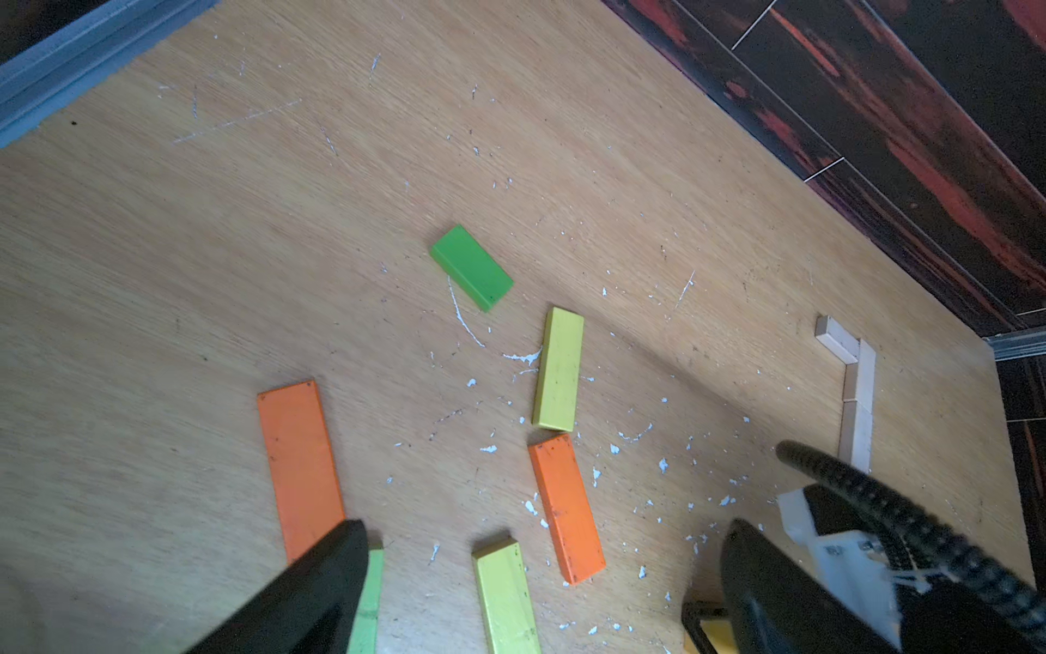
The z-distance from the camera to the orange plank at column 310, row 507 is 7.8 in.
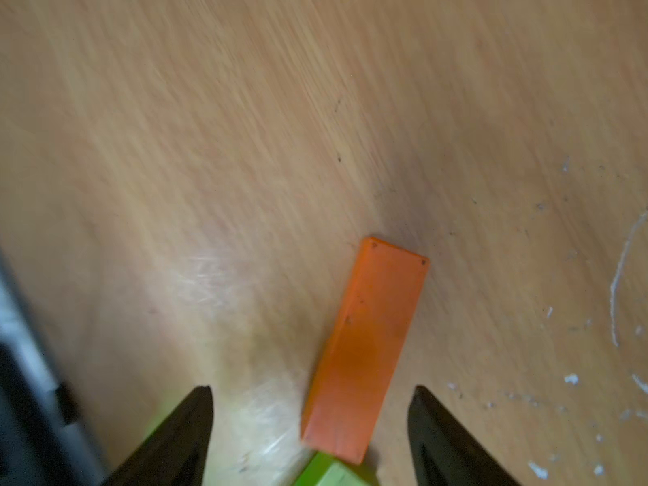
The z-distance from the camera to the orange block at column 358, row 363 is 4.5 in.
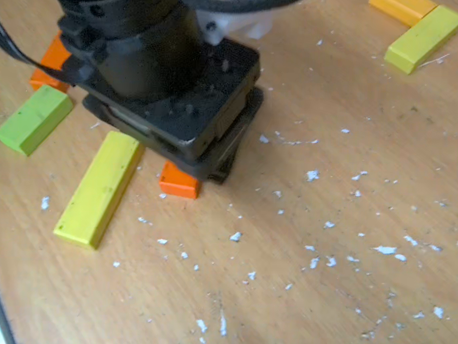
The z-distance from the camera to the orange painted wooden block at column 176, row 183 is 10.0 in.
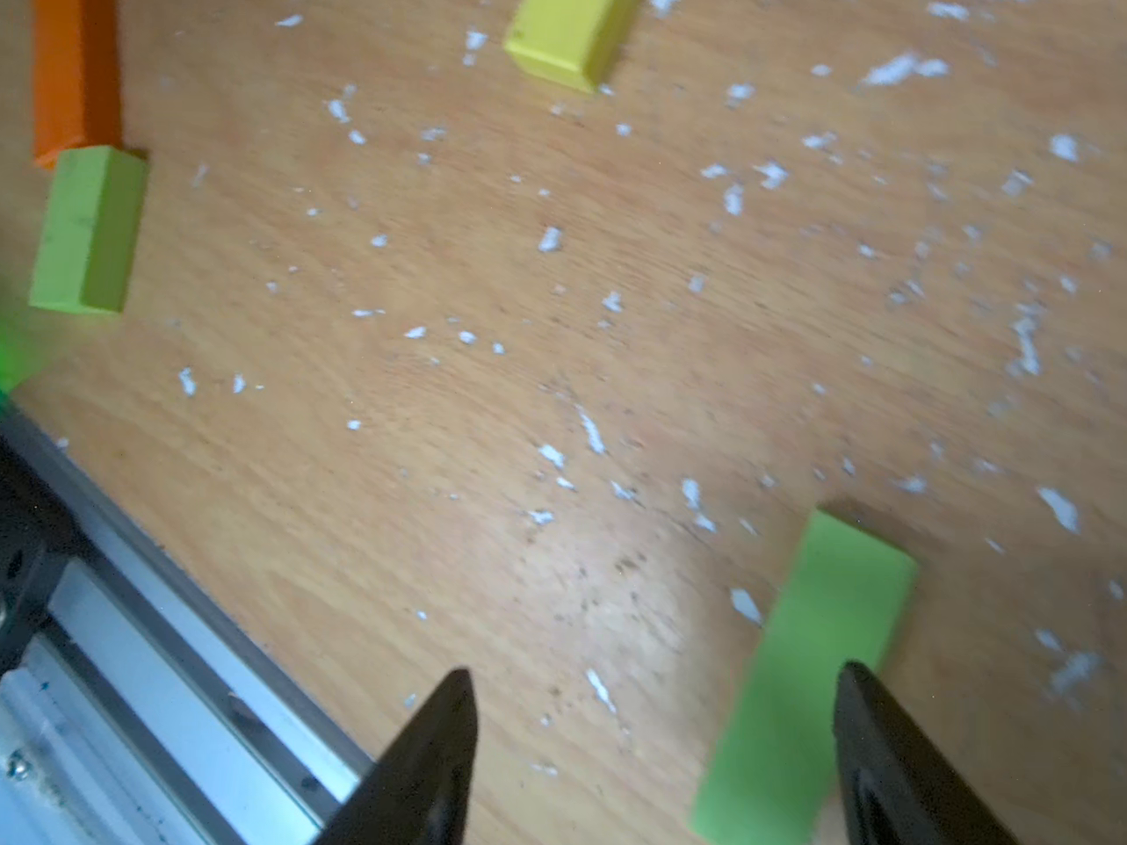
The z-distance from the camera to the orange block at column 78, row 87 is 9.5 in.
